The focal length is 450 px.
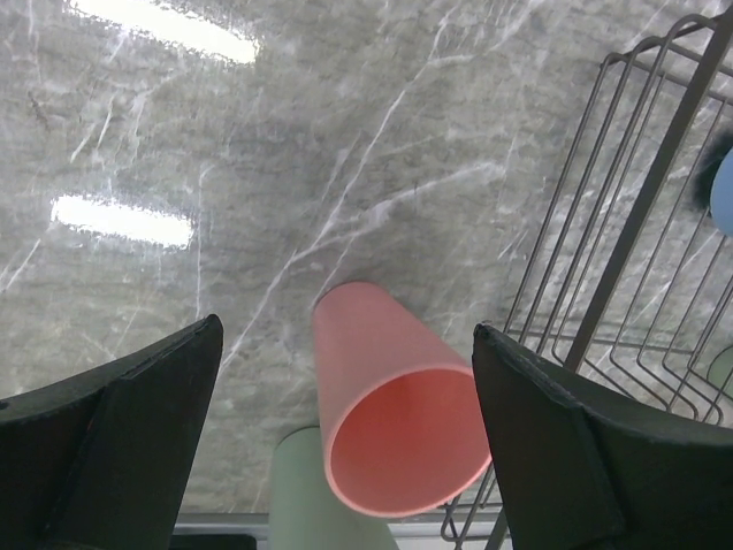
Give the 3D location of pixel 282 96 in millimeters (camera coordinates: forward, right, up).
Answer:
(256, -48, 102)

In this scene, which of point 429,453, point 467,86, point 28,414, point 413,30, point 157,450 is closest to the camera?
point 28,414

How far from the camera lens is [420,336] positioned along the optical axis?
0.731 ft

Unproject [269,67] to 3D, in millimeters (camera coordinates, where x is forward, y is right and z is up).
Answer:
(249, -54, 115)

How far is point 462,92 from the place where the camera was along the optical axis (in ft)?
0.93

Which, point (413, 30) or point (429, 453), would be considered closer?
point (429, 453)

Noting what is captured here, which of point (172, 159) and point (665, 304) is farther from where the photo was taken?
point (665, 304)

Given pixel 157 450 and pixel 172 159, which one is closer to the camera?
pixel 157 450

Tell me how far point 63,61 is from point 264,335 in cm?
18.9

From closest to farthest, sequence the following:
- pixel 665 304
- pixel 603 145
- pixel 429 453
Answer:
pixel 429 453, pixel 603 145, pixel 665 304

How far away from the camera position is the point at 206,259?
0.911 feet

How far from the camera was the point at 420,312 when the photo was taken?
1.091ft

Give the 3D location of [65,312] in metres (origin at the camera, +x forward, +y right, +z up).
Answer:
(0.267, -0.181, -0.022)

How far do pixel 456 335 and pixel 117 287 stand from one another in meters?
0.24

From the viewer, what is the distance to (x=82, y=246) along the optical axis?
0.26 metres

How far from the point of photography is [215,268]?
28.1 centimetres

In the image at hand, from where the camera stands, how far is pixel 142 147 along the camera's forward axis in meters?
0.25

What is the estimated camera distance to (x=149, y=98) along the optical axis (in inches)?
9.40

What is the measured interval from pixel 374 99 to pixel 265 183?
0.08m

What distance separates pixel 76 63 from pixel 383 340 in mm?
208

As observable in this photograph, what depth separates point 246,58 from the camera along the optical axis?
0.801 ft

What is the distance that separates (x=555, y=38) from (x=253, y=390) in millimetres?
309

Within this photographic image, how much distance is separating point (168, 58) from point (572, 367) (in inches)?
10.52
